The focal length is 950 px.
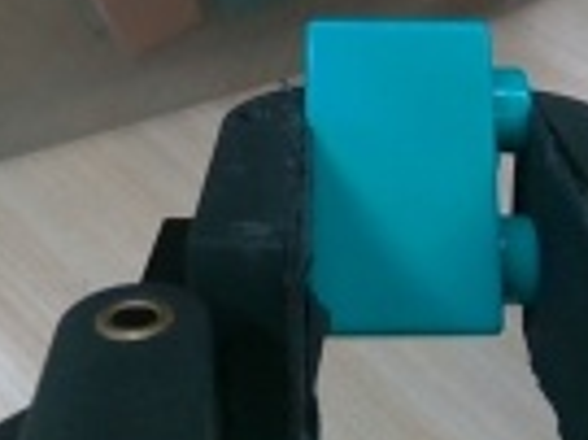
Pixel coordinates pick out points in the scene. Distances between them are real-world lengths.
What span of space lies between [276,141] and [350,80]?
0.040 feet

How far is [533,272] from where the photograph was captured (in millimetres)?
94

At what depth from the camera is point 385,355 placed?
0.632ft

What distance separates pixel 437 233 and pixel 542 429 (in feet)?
0.341

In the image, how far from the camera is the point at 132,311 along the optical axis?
7.5cm

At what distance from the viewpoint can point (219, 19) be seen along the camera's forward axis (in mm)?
175

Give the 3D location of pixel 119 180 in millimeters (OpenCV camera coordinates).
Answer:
(-38, -9, 209)

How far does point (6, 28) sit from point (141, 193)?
2.37 inches

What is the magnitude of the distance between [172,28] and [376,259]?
9.2 cm

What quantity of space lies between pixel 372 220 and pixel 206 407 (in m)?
0.037

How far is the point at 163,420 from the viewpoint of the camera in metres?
0.063

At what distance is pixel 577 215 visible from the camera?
82 mm

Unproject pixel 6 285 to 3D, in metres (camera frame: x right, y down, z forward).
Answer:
(-0.060, 0.013, 0.204)

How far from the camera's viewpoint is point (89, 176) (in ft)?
0.690

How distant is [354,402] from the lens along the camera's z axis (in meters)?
0.190

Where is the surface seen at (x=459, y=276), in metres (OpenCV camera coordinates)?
(0.016, 0.005, 0.094)

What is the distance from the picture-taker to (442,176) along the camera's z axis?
3.78 inches

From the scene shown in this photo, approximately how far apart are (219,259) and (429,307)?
0.027 meters
